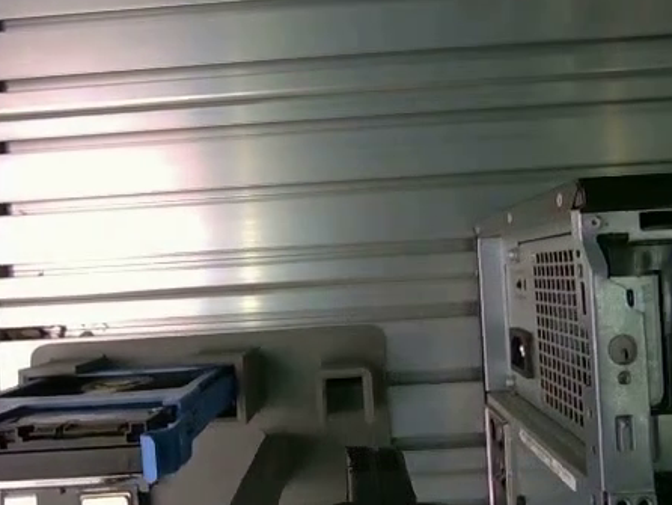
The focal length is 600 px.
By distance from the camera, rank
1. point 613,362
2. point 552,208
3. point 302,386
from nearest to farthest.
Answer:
point 613,362 → point 552,208 → point 302,386

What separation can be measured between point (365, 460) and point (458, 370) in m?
0.228

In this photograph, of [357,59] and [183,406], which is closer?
[183,406]

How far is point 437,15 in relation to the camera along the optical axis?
0.374m

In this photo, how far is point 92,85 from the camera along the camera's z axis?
379 millimetres

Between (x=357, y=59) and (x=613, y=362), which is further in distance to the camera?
(x=357, y=59)

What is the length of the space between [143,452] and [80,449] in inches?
1.12

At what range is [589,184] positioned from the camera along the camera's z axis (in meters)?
0.195

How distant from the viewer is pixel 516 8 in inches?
14.67

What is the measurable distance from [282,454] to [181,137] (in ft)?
0.670

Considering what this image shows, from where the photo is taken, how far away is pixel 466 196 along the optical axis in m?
0.369

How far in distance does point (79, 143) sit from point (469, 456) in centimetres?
31.2

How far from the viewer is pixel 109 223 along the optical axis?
1.231 feet

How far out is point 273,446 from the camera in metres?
0.342

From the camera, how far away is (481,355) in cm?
36.4

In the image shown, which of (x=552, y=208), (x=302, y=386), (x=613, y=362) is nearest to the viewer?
(x=613, y=362)

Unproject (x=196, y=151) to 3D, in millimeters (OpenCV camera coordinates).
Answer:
(-88, -64, 375)

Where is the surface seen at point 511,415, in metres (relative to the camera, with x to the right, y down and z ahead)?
(0.088, 0.082, 0.300)

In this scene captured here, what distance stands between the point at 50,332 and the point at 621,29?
40.7cm

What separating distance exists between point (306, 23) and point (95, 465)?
283mm

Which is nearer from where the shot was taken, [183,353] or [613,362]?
[613,362]

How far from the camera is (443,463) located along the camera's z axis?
14.30 inches

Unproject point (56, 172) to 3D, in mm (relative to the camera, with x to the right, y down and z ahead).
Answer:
(-178, -51, 377)
